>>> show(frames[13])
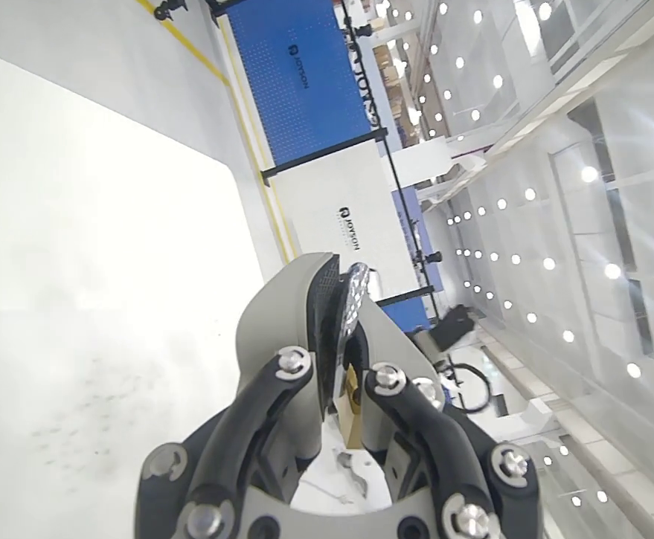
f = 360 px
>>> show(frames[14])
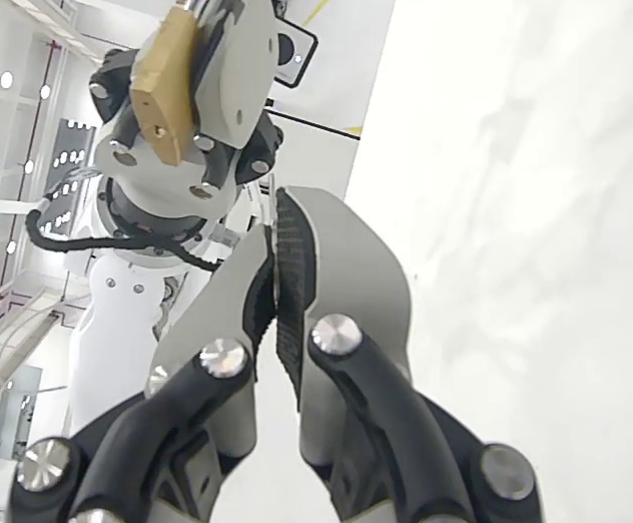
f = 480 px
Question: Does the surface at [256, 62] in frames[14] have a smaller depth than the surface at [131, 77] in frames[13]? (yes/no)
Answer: yes

